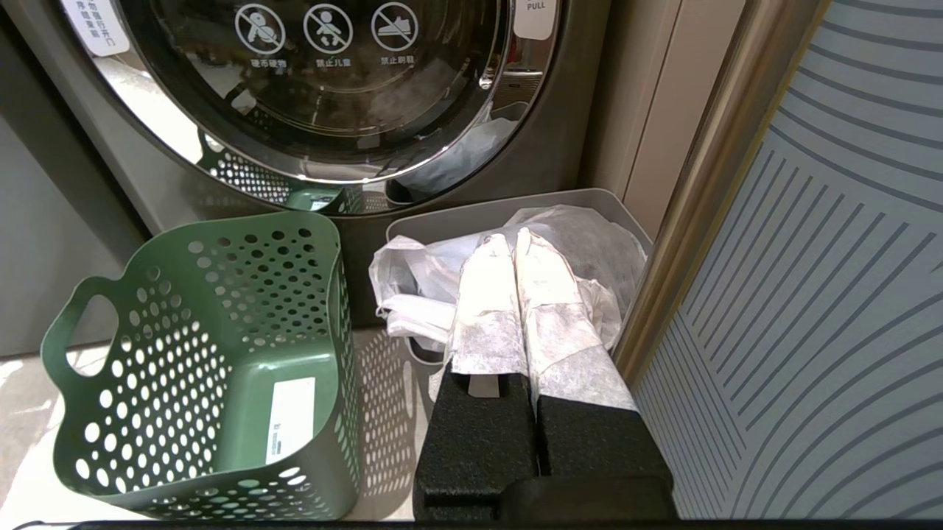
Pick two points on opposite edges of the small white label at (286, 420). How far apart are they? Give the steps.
Actual size ≈ 7.4 cm
Endpoints: (270, 420), (313, 421)
Size in pixels = √((313 - 270)² + (421 - 420)²) = 43 px
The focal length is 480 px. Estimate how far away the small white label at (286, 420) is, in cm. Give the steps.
Depth = focal length · actual size / size in pixels = 480 · 7.4 / 43 = 82.6 cm
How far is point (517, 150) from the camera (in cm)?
67.5
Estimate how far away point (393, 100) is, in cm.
60.1
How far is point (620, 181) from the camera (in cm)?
72.2
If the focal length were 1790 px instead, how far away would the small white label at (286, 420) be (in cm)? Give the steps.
Depth = focal length · actual size / size in pixels = 1790 · 7.4 / 43 = 308.0 cm
